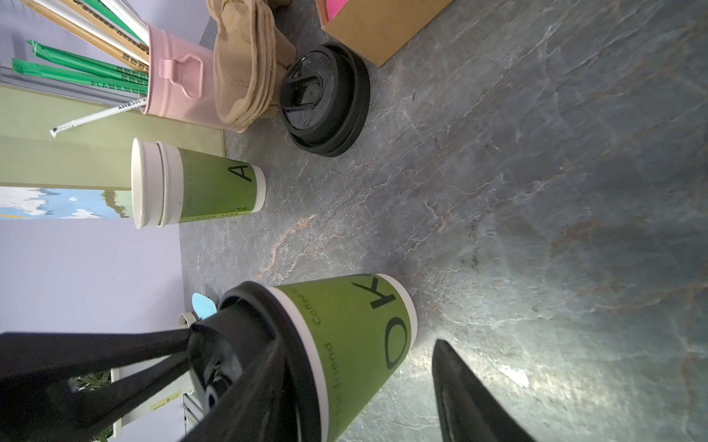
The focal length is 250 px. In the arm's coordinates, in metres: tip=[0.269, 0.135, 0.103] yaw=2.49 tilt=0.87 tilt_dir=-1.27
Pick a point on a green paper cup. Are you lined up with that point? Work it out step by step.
Green paper cup: pixel (345, 323)
Where the gripper would land if lowered straight down: (454, 294)
Gap right in the image ~ -0.026 m
Gap up in the image ~ -0.004 m
Image right, in the arm's axes = (cos(yaw), sin(yaw)) = (cos(2.49), sin(2.49)) = (-0.795, 0.606)
Image up, in the arm's axes = (-sin(yaw), cos(yaw)) = (-0.606, -0.795)
Move = gap right * image right + gap up * image up = -0.026 * (-0.795, 0.606) + (-0.004) * (-0.606, -0.795) = (0.023, -0.013) m
New position = tip + move = (0.269, 0.135) + (0.023, -0.013) = (0.292, 0.122) m
Length of the move = sqrt(0.023**2 + (-0.013)**2) = 0.026 m
Lined up (within 0.02 m)? 0.026 >= 0.02, so no
